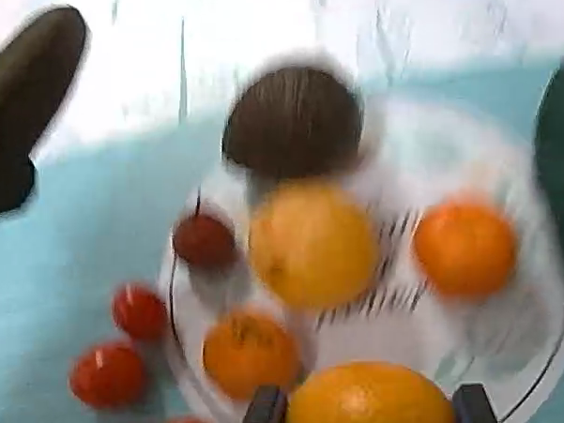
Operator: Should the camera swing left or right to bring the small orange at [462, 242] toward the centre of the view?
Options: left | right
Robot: right
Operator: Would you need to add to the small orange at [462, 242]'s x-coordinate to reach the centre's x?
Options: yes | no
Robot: no
